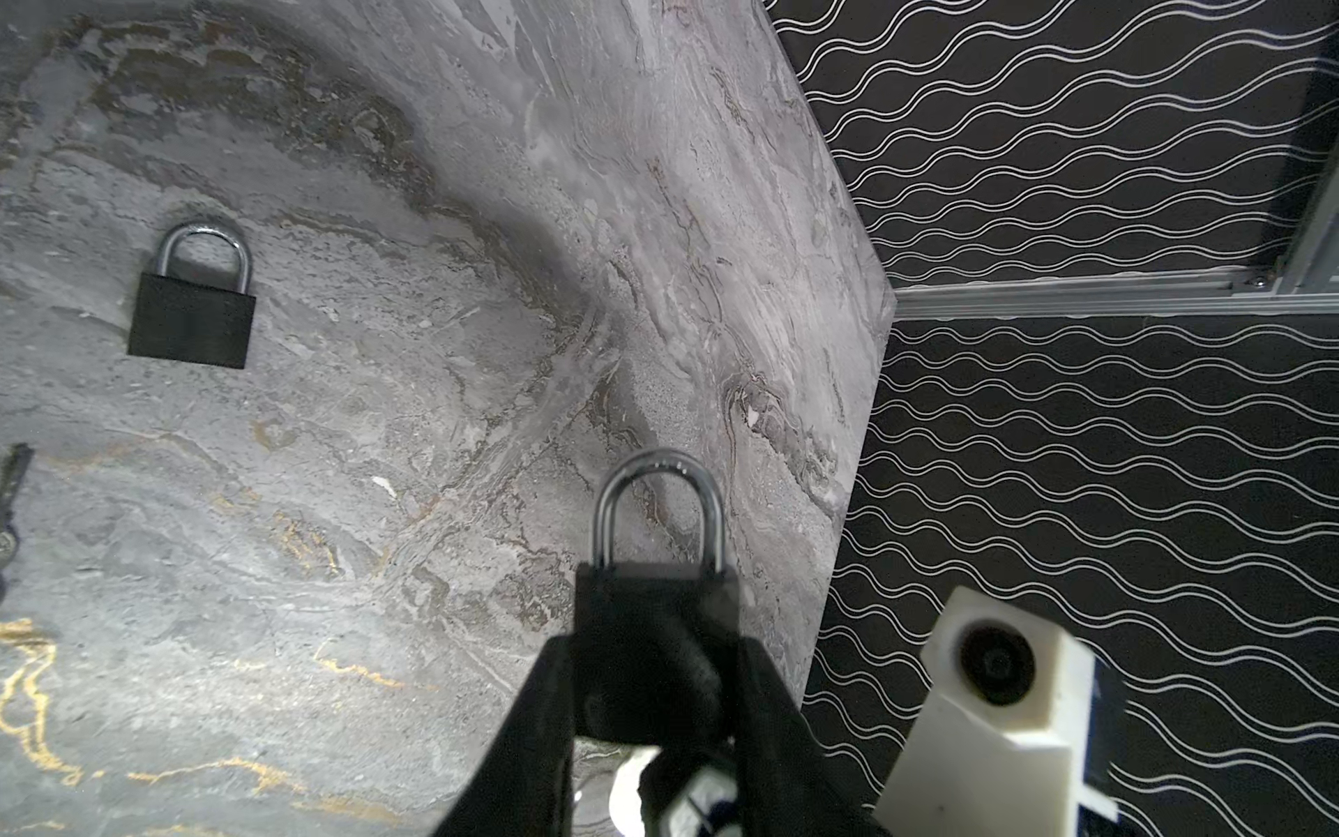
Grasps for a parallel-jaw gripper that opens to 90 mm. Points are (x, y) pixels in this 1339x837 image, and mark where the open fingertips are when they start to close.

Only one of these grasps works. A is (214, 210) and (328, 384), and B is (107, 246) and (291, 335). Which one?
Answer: B

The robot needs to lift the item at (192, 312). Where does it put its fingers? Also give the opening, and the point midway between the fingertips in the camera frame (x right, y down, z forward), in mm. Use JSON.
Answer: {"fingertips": [[88, 302], [282, 340]], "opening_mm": 54, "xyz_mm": [-178, -24, 180]}

